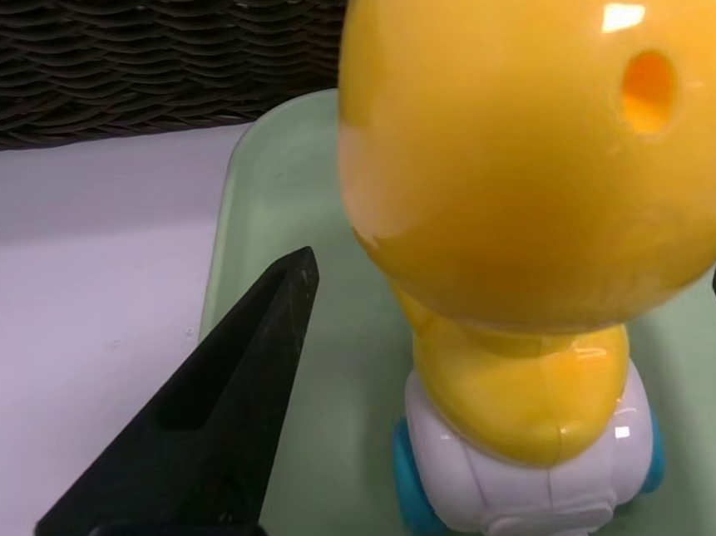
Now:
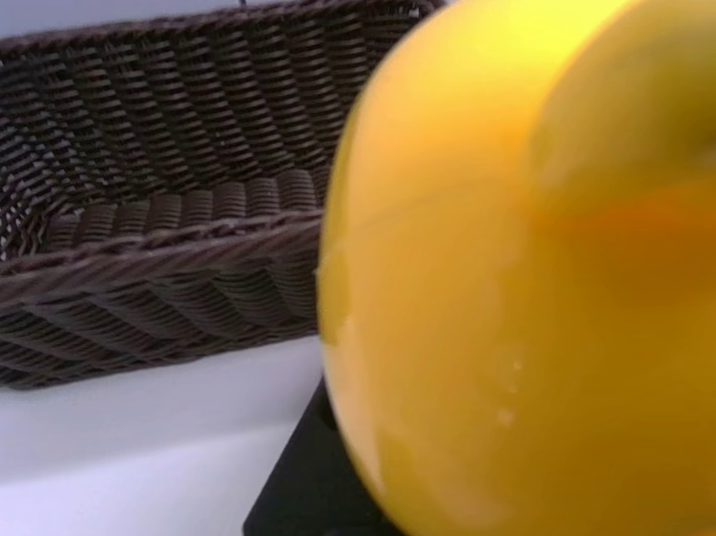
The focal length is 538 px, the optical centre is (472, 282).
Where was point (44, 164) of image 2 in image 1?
out of view
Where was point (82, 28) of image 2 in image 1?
out of view
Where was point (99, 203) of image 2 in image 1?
out of view
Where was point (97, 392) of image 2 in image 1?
out of view
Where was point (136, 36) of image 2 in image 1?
out of view
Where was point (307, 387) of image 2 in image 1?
[206, 184]
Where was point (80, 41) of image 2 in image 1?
out of view
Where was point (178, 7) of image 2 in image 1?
out of view
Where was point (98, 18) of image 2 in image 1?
out of view
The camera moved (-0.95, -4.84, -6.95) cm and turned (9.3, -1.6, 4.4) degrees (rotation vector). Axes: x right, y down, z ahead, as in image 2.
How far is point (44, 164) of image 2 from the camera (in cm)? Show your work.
Match in image 1: out of view, so can't triangulate
Estimated depth ≈ 32.1 cm
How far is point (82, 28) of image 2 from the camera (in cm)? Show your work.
Match in image 1: out of view, so can't triangulate
Estimated depth ≈ 29.2 cm
